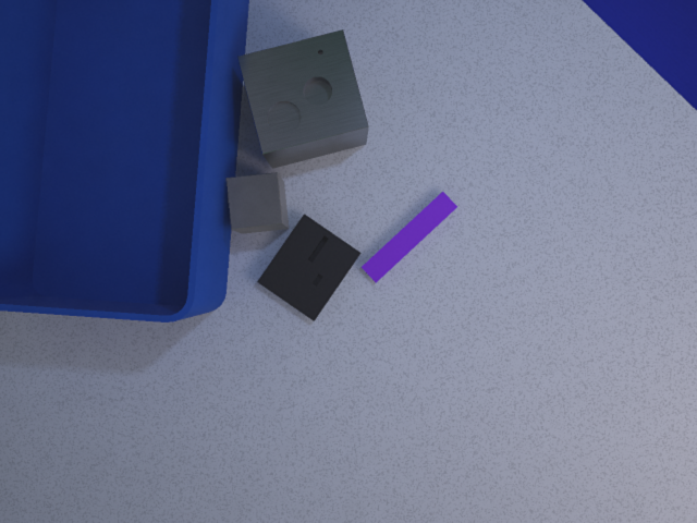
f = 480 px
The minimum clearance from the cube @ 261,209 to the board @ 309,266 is 5mm.
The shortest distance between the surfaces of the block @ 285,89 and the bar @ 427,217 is 87mm.
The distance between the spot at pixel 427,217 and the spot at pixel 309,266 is 126mm.
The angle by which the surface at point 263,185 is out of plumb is 90°.
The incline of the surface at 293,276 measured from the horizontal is 0°.
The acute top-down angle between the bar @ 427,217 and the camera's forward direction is 44°.
